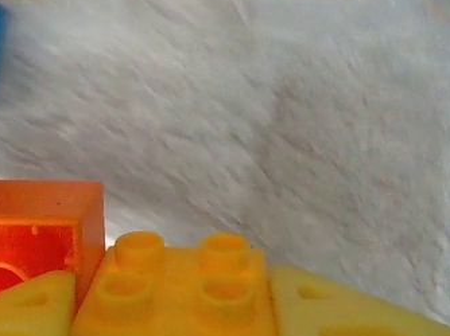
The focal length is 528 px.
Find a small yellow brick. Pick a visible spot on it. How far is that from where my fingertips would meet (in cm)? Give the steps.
Where the fingertips would meet: at (171, 297), depth ≈ 9.3 cm
Small yellow brick: at (171, 307), depth ≈ 7.7 cm
Ahead = object depth − fingertip depth = 7.7 − 9.3 = -1.6 cm
Right of the fingertips ≈ 0.0 cm
Down from the fingertips ≈ -0.5 cm
Total distance = √(ahead² + right² + down²) = √((-1.6)² + 0.0² + (-0.5)²) = 1.7 cm
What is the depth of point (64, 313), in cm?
7.4
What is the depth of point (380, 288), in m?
0.13
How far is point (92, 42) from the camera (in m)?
0.14
